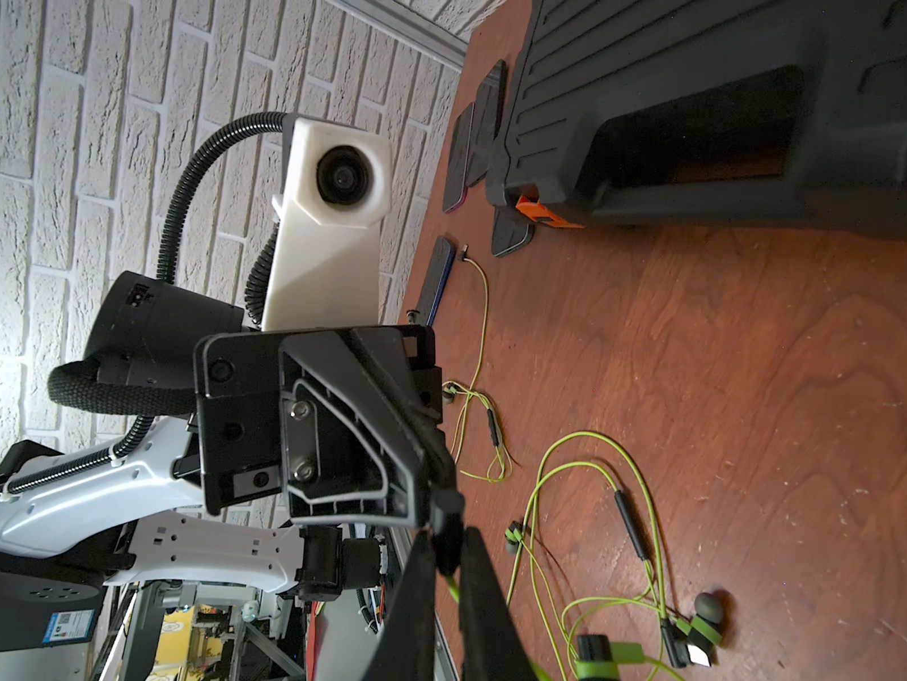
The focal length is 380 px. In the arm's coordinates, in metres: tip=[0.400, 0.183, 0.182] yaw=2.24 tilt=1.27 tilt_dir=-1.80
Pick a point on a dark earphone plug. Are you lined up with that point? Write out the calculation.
Dark earphone plug: pixel (445, 559)
Spot straight below the gripper: (803, 532)
Gap right in the picture ≈ 0.006 m, after correcting for the viewing angle (in raw pixels, the point is left of the landing spot)
Gap up in the picture ≈ 0.000 m
Picture right, in the arm's axes = (cos(yaw), sin(yaw)) = (cos(2.24), sin(2.24)) = (-0.620, 0.784)
Picture up, in the arm's axes = (-sin(yaw), cos(yaw)) = (-0.784, -0.620)
Move = gap right × picture right + gap up × picture up = 0.006 × (-0.620, 0.784) + 0.000 × (-0.784, -0.620) = (-0.004, 0.005) m
Target = tip + move = (0.400, 0.183) + (-0.004, 0.005) = (0.396, 0.188) m
Length of the move = √((-0.004)² + 0.005²) = 0.006 m
Lined up (within 0.02 m)? 0.006 < 0.02, so yes
